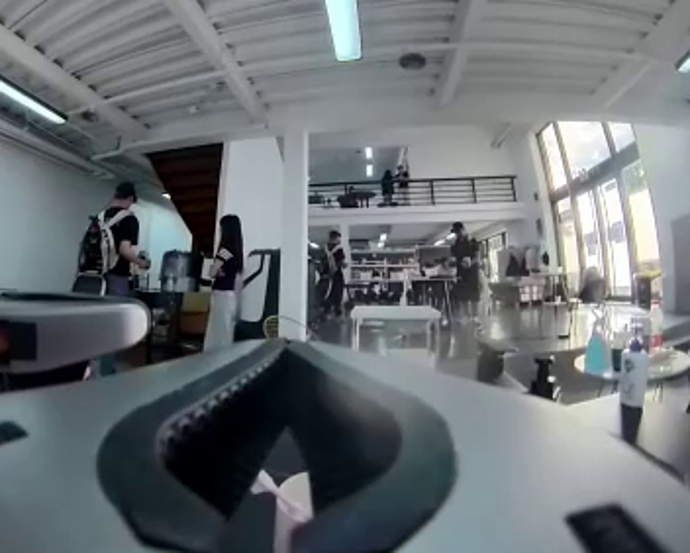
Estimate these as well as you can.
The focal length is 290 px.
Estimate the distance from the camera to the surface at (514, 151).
Around 4.42 m
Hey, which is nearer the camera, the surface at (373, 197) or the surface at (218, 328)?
The surface at (218, 328)
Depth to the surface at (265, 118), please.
Around 2.75 m
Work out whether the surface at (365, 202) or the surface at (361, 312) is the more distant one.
The surface at (365, 202)
